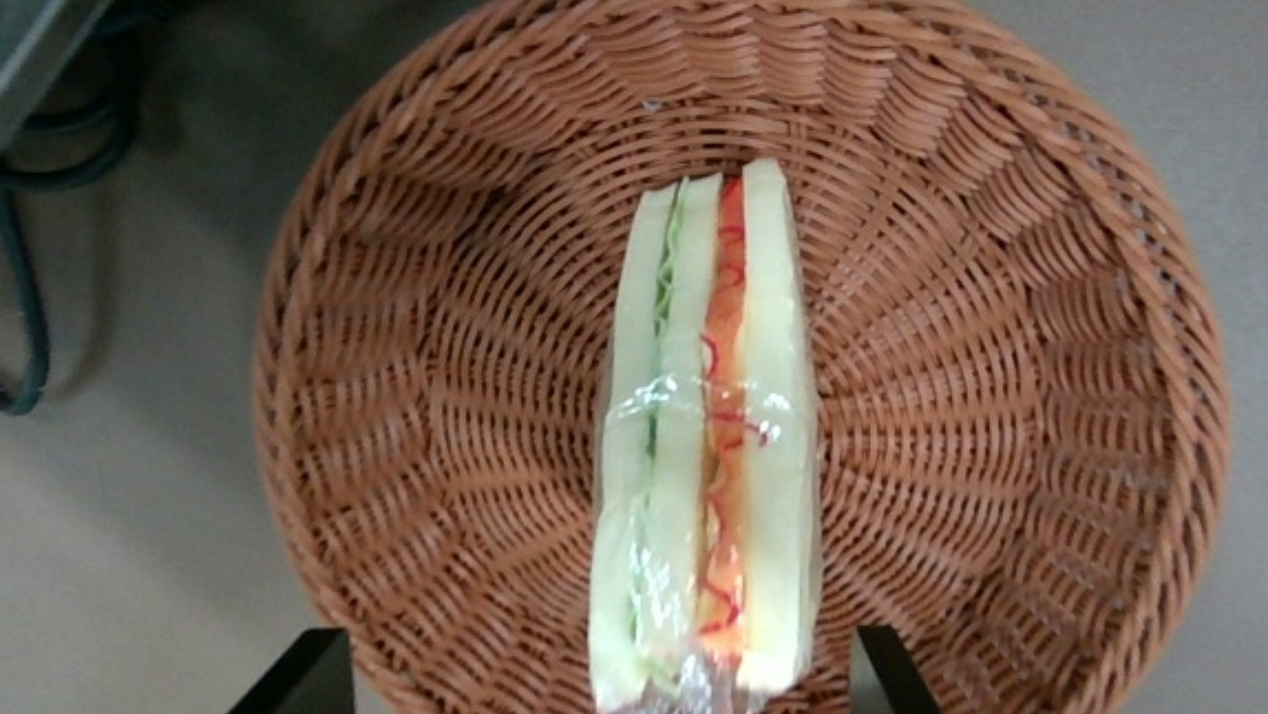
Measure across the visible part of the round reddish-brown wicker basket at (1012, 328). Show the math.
True size ~ 28.6 cm
Edges: (294, 560), (1177, 223)
Size in the image = sqrt((1177 - 294)**2 + (560 - 223)**2) = 945 px
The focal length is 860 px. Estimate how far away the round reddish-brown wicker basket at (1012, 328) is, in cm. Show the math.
Distance = focal length * true size / size in the image = 860 * 28.6 / 945 = 26.0 cm
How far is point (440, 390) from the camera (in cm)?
30.8
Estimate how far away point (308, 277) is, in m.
0.255
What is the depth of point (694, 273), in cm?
24.0
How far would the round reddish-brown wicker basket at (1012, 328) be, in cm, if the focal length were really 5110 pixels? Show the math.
Distance = focal length * true size / size in the image = 5110 * 28.6 / 945 = 154.7 cm
